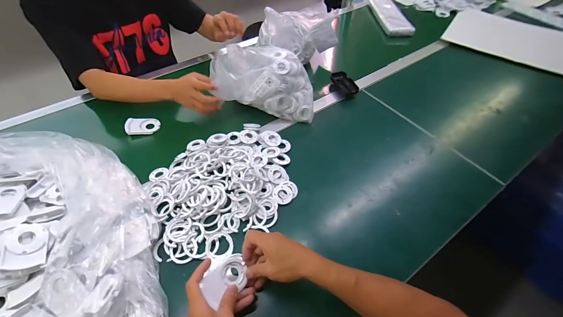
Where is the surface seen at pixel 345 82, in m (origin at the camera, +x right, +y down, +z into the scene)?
(0.201, -0.240, 0.842)

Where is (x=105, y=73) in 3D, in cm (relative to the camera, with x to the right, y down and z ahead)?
(-47.9, -23.1, 72.6)

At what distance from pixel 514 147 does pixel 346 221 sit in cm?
62.7

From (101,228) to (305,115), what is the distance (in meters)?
0.525

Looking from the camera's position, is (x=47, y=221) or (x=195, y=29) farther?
(x=195, y=29)

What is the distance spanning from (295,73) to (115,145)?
32.96 inches

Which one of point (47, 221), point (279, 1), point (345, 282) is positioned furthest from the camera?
point (279, 1)

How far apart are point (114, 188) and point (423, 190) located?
0.652m

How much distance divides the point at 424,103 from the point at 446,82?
111 mm

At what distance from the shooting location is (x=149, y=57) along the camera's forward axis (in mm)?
914

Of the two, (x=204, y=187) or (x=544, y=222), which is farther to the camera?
(x=544, y=222)

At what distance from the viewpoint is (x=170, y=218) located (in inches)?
21.63

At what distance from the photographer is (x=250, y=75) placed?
722 millimetres

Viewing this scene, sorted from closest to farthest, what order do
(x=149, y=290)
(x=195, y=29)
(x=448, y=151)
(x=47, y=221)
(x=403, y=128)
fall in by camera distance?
1. (x=149, y=290)
2. (x=47, y=221)
3. (x=448, y=151)
4. (x=403, y=128)
5. (x=195, y=29)

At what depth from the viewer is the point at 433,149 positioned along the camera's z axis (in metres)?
0.679

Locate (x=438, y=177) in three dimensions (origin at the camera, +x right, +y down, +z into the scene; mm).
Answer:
(371, 45, 630)

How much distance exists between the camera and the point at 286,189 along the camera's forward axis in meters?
0.595

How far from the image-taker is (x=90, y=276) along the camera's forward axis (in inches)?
17.73

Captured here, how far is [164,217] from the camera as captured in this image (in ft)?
1.805

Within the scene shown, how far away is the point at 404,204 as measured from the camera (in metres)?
0.583

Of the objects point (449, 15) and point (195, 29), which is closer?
point (195, 29)

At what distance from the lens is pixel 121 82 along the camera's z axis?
0.729 m

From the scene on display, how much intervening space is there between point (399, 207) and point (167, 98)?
0.640m
